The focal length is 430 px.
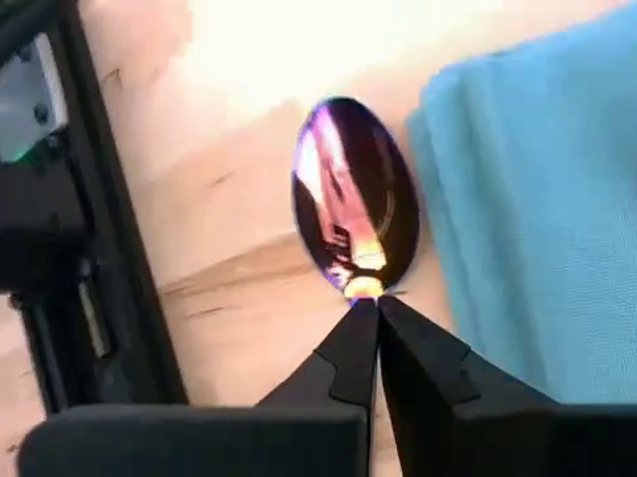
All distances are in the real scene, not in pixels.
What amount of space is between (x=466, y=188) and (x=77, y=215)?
5.72 inches

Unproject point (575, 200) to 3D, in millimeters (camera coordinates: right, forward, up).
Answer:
(68, 110, 10)

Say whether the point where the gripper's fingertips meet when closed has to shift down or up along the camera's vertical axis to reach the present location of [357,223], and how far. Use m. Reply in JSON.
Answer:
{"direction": "up", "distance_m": 0.025}

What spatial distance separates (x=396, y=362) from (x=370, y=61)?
10.8 cm

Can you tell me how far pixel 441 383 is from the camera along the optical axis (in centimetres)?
6.1

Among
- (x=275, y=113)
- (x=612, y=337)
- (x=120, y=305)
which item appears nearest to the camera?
(x=612, y=337)

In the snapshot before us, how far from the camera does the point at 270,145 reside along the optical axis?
172 millimetres

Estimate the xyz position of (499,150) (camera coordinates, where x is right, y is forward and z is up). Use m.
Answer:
(0.051, 0.119, 0.025)

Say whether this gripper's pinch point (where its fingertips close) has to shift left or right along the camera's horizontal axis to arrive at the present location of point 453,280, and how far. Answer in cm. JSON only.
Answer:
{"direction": "right", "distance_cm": 2.7}

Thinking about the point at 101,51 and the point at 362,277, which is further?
the point at 101,51

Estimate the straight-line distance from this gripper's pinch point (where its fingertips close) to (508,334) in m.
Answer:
0.043

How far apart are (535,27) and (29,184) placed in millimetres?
176

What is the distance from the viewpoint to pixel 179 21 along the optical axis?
19.1 cm

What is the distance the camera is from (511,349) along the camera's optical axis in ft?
0.399

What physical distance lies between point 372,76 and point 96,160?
0.125 m

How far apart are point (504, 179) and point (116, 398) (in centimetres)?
19.1

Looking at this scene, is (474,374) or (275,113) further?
(275,113)

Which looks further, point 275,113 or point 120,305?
point 120,305

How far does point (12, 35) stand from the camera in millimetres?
209

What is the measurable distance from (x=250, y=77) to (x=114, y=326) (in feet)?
0.419

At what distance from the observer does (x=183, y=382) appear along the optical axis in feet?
0.677

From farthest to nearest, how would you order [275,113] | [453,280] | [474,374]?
[275,113]
[453,280]
[474,374]

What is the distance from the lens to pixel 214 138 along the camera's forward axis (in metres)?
0.186

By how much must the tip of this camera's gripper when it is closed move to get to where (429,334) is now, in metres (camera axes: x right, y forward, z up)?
(0.006, -0.029, 0.002)

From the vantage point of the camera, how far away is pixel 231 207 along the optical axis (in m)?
0.184

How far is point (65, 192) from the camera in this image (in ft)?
0.553

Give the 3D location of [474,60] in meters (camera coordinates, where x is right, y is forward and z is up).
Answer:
(0.045, 0.122, 0.051)
